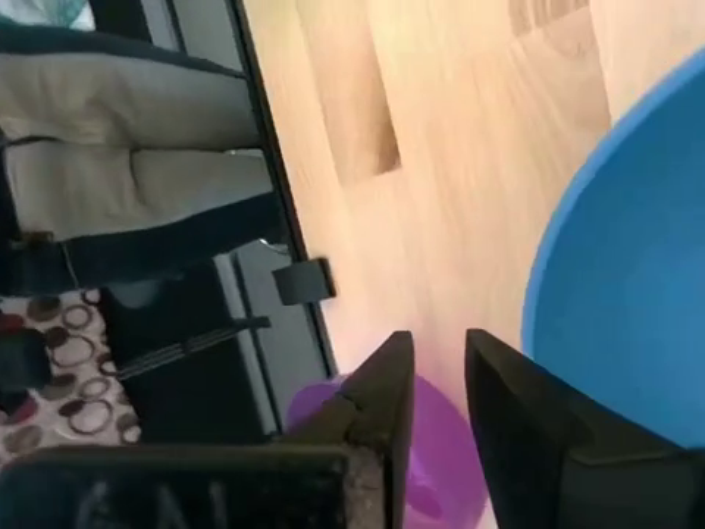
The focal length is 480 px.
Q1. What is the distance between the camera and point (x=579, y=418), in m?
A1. 0.062

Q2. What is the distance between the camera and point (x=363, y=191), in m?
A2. 0.242

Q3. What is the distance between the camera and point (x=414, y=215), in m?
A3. 0.218

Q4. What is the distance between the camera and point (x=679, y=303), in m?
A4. 0.134

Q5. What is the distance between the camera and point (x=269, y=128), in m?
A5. 0.289

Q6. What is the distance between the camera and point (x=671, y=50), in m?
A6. 0.127

